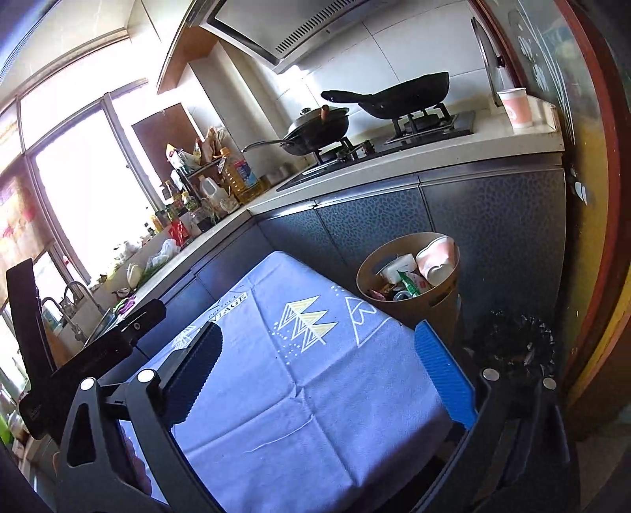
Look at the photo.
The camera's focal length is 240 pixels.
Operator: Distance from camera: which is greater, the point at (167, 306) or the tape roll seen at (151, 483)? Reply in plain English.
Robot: There isn't a tape roll in this view.
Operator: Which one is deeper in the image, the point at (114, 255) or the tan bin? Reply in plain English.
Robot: Of the tan bin and the point at (114, 255), the one farther from the camera is the point at (114, 255).
